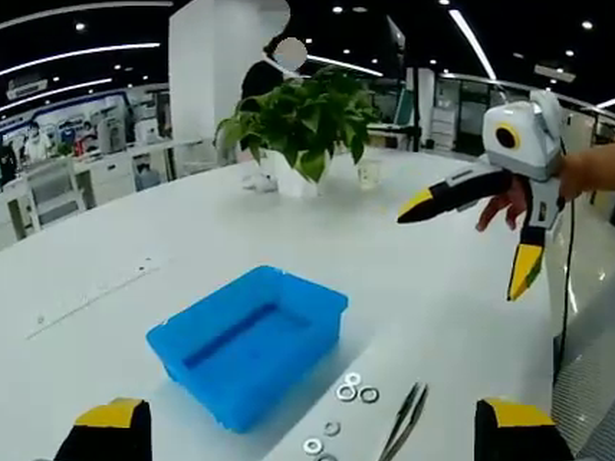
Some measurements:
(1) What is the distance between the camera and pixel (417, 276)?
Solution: The camera is separated from pixel (417, 276) by 425 millimetres.
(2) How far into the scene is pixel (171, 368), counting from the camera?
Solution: The depth of pixel (171, 368) is 208 millimetres.
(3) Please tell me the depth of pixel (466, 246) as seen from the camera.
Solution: The estimated depth of pixel (466, 246) from the camera is 525 millimetres.
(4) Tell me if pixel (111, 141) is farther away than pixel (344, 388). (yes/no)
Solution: Yes.
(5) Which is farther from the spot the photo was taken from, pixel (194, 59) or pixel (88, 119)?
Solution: Between pixel (194, 59) and pixel (88, 119), the object deeper in the scene is pixel (88, 119).
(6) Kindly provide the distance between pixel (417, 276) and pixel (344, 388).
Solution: The segment joining pixel (417, 276) and pixel (344, 388) has a length of 234 millimetres.
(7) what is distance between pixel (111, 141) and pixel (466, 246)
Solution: Pixel (111, 141) and pixel (466, 246) sit about 3320 millimetres from each other.
